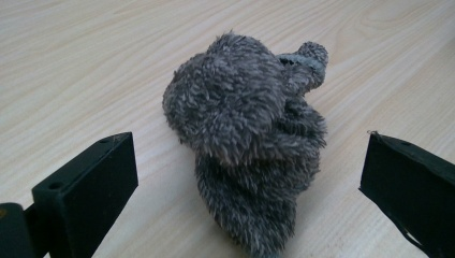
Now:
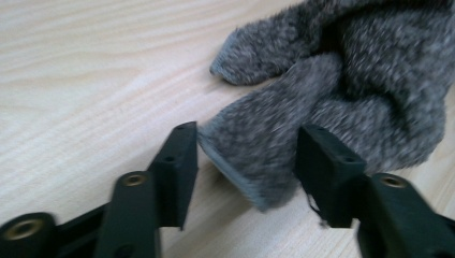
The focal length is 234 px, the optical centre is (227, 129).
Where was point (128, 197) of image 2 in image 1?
on the gripper
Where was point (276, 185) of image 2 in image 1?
moved
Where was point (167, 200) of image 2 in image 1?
on the gripper
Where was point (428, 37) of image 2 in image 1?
moved
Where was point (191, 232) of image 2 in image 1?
out of view
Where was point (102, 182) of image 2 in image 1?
out of view
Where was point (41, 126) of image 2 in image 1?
out of view
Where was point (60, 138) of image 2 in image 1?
out of view
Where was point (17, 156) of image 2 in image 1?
out of view
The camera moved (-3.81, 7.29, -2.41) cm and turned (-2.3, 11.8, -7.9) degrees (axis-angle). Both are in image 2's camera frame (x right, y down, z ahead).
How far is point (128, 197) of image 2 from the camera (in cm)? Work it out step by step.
In image 1: it moves with the camera, so can't triangulate
Estimated depth ~ 6.1 cm
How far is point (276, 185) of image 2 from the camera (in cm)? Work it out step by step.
In image 1: it moved, so can't triangulate
Estimated depth ~ 9.5 cm
